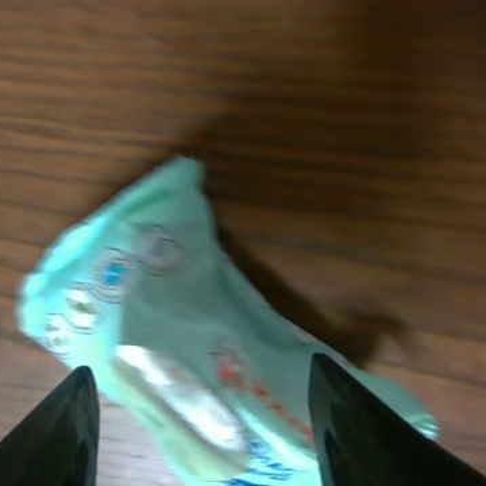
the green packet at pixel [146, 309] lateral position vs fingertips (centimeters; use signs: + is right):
-1.2
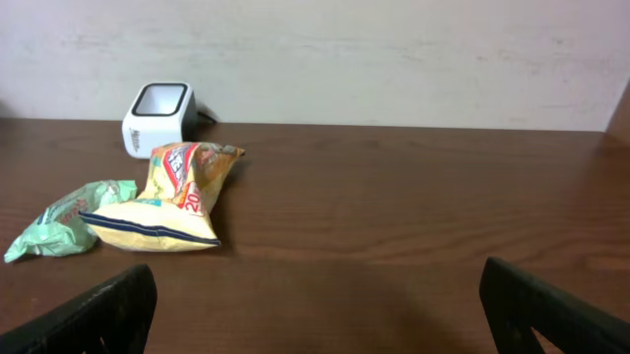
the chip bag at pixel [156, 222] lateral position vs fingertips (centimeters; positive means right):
-14.3
